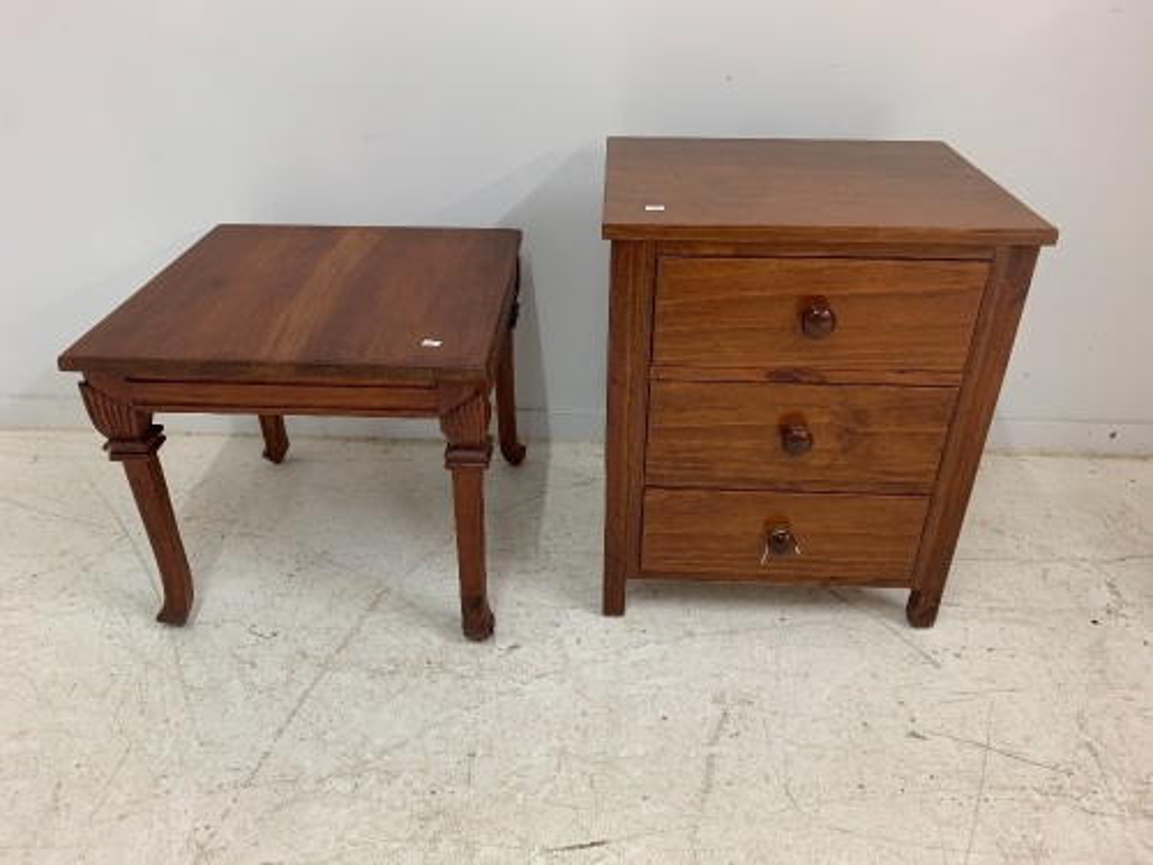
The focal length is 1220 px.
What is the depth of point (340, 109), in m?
1.87
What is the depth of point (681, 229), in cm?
140.5
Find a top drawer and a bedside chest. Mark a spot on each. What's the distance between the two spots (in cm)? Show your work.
Top drawer: at (817, 312), depth ~ 144.7 cm
Bedside chest: at (803, 356), depth ~ 149.7 cm
Offset in the image plane ~ 4.9 cm
Depth offset = 149.7 - 144.7 = 5.0 cm
Total distance = sqrt(offset in the image plane**2 + depth offset**2) = sqrt(4.9**2 + 5.0**2) = 7.0 cm
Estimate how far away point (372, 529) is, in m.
1.92
